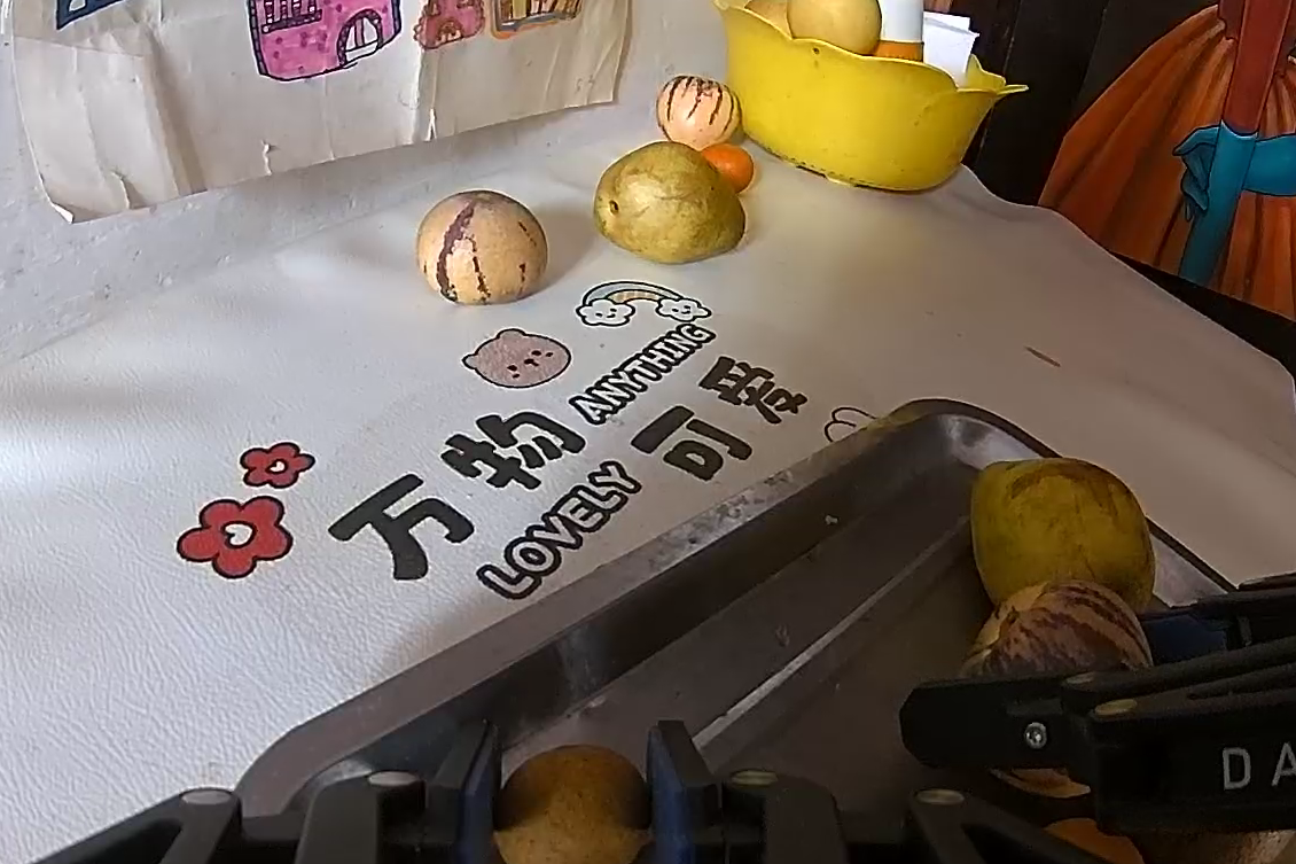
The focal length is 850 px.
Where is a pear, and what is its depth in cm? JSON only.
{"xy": [669, 205], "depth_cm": 34.1}
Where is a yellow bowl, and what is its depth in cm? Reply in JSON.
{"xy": [880, 123], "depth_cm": 44.5}
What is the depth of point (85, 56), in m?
0.221
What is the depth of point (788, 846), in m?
0.083
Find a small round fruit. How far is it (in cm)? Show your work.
Location: (478, 242)
Edges: (416, 247), (546, 247)
Apparent span = 546 - 416 = 130 px
Physical span ≈ 5.0 cm
Depth = focal length * physical span / apparent span = 850 * 5.0 / 130 = 32.7 cm
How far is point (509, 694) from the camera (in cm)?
17.7
